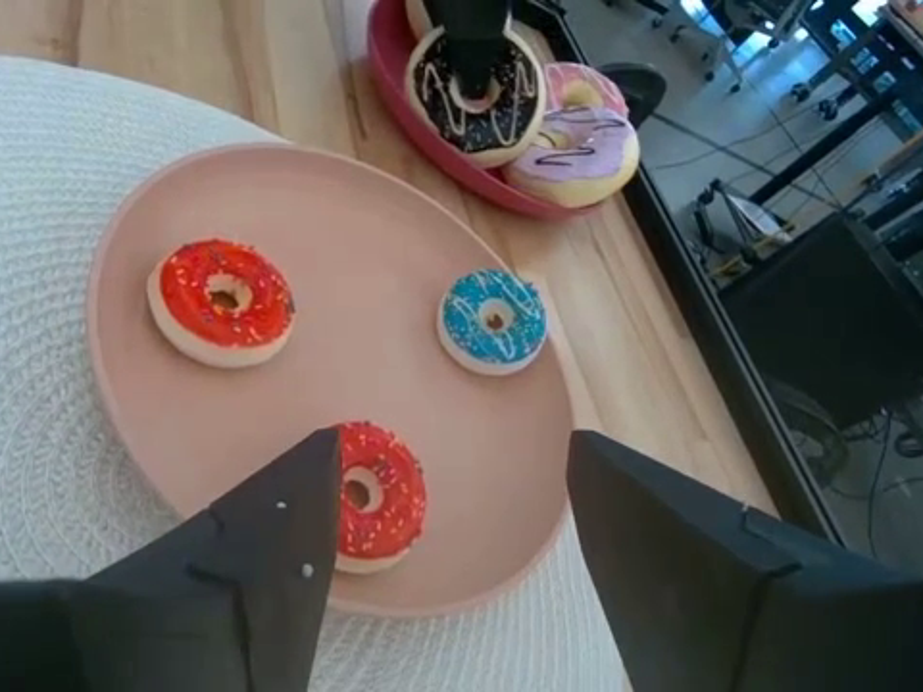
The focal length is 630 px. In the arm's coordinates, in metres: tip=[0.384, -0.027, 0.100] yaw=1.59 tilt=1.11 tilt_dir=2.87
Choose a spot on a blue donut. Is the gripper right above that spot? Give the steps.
Blue donut: at (493, 314)
Where the gripper would land: (259, 615)
Gap right in the image ≈ 0.077 m
Gap up in the image ≈ 0.131 m
Image right, in the arm's axes = (cos(yaw), sin(yaw)) = (cos(1.59), sin(1.59)) = (-0.019, 1.000)
Image up, in the arm's axes = (-sin(yaw), cos(yaw)) = (-1.000, -0.019)
Move = gap right · image right + gap up · image up = 0.077 · (-0.019, 1.000) + 0.131 · (-1.000, -0.019) = (-0.132, 0.075) m
New position = tip + move = (0.384, -0.027) + (-0.132, 0.075) = (0.252, 0.048) m
Length of the move = √((-0.132)² + 0.075²) = 0.152 m
Lined up (within 0.02 m)? 0.152 ≥ 0.02, so no
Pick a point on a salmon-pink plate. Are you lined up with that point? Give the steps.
Salmon-pink plate: at (368, 248)
Where the gripper would land: (259, 615)
Gap right in the image ≈ 0.022 m
Gap up in the image ≈ 0.159 m
Image right, in the arm's axes = (cos(yaw), sin(yaw)) = (cos(1.59), sin(1.59)) = (-0.019, 1.000)
Image up, in the arm's axes = (-sin(yaw), cos(yaw)) = (-1.000, -0.019)
Move = gap right · image right + gap up · image up = 0.022 · (-0.019, 1.000) + 0.159 · (-1.000, -0.019) = (-0.159, 0.019) m
New position = tip + move = (0.384, -0.027) + (-0.159, 0.019) = (0.225, -0.008) m
Length of the move = √((-0.159)² + 0.019²) = 0.160 m
Lined up (within 0.02 m)? 0.160 ≥ 0.02, so no
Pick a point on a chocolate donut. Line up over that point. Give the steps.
Chocolate donut: at (489, 127)
Where the gripper would land: (259, 615)
Gap right in the image ≈ 0.079 m
Gap up in the image ≈ 0.264 m
Image right, in the arm's axes = (cos(yaw), sin(yaw)) = (cos(1.59), sin(1.59)) = (-0.019, 1.000)
Image up, in the arm's axes = (-sin(yaw), cos(yaw)) = (-1.000, -0.019)
Move = gap right · image right + gap up · image up = 0.079 · (-0.019, 1.000) + 0.264 · (-1.000, -0.019) = (-0.266, 0.074) m
New position = tip + move = (0.384, -0.027) + (-0.266, 0.074) = (0.118, 0.047) m
Length of the move = √((-0.266)² + 0.074²) = 0.276 m
Lined up before moving (within 0.02 m)? 0.276 ≥ 0.02, so no
